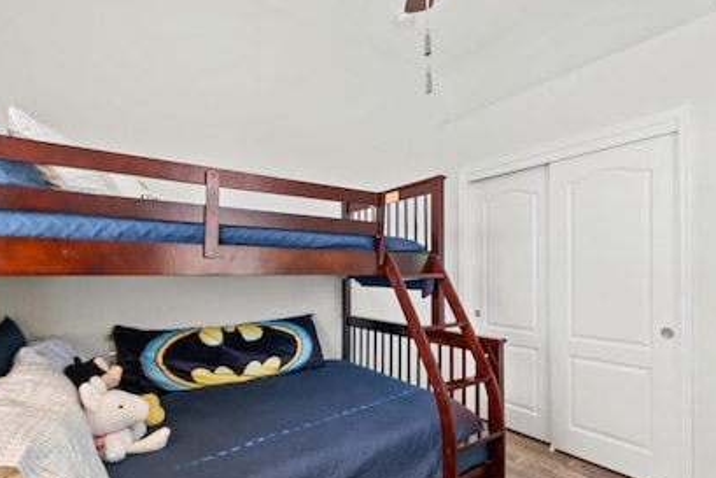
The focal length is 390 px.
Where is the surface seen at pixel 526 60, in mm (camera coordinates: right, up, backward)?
(1337, 1370, -3038)

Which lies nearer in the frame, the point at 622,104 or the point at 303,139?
the point at 622,104

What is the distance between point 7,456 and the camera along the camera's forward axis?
0.89m

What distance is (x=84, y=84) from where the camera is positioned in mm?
2379

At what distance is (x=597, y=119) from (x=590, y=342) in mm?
1421

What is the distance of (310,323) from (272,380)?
55 cm

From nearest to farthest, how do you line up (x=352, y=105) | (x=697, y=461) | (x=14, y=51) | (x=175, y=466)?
(x=175, y=466) → (x=697, y=461) → (x=14, y=51) → (x=352, y=105)

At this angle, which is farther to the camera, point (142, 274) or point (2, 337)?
point (2, 337)

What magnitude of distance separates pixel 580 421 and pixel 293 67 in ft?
10.4

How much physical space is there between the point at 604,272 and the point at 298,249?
6.28ft

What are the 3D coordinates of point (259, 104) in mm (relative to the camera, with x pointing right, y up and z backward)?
(-637, 903, -2881)

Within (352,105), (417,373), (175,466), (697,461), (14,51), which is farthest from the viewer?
(352,105)

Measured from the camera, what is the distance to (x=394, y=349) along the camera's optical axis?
2.89 m

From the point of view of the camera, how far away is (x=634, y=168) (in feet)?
7.22

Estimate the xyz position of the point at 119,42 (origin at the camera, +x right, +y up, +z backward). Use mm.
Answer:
(-1304, 1079, -2487)

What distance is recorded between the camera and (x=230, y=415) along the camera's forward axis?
68.2 inches

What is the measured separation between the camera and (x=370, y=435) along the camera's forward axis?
1444 mm

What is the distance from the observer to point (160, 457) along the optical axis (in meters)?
1.38

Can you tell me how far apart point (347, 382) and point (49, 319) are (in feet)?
5.16

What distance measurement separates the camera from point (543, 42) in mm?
2927

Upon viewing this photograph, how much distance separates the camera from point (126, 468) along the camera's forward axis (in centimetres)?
132

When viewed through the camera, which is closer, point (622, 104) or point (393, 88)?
point (622, 104)

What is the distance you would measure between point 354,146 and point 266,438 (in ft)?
7.81
